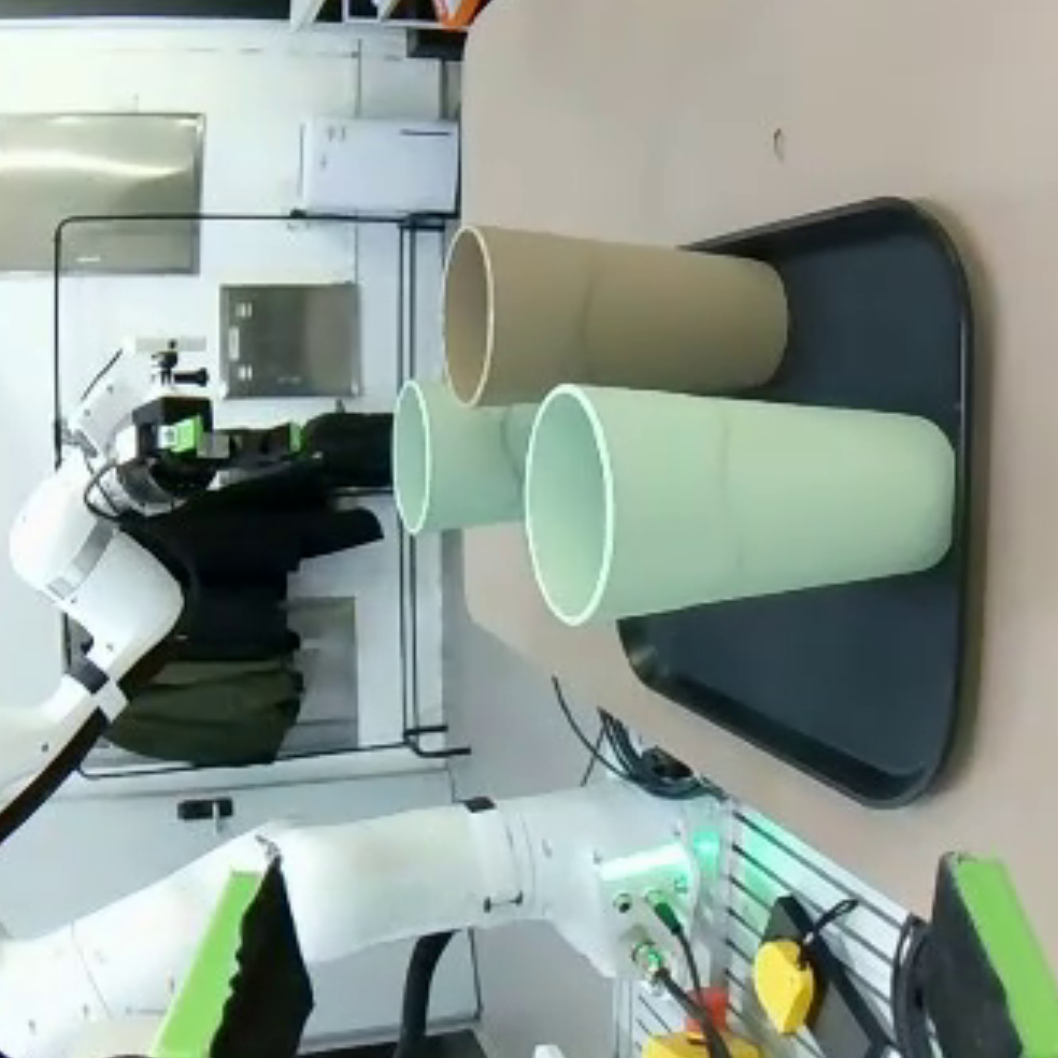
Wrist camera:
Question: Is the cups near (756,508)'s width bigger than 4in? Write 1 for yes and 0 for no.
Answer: 0

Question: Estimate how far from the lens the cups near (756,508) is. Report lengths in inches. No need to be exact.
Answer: 16in

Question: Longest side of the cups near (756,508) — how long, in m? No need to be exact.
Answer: 0.17m

